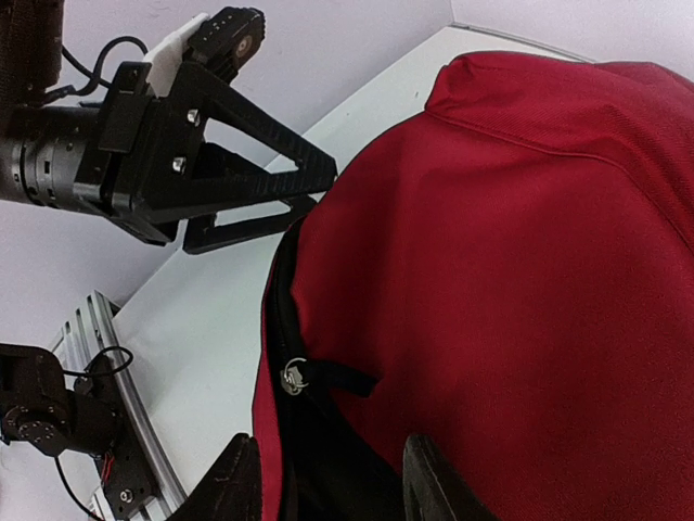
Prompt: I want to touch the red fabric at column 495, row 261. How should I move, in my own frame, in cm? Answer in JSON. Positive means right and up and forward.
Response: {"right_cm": 6.8, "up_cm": 1.7, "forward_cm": 8.0}

